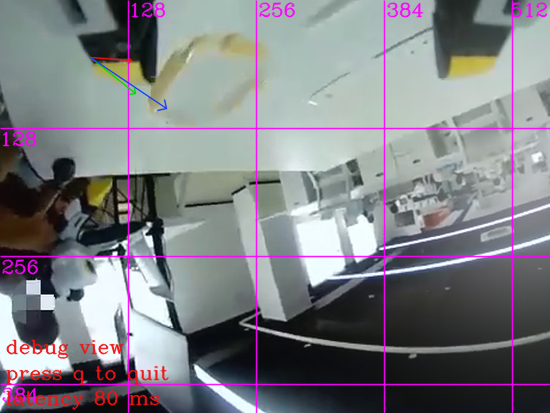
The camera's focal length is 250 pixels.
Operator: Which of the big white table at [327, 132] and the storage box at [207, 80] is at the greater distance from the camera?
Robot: The big white table is deeper.
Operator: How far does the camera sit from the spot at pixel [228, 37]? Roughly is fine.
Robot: Roughly 11 in.
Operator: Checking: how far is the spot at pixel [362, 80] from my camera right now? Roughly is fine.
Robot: 17 in, roughly.
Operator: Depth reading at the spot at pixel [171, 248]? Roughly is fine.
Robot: 180 in from the camera.
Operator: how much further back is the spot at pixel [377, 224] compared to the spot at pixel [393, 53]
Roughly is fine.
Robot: 203 in.
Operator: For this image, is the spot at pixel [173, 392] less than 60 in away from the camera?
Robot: Yes
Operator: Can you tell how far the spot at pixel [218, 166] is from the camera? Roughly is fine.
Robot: Around 31 in.
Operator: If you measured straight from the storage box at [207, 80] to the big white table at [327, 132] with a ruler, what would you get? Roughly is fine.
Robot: Roughly 17 in in a straight line.
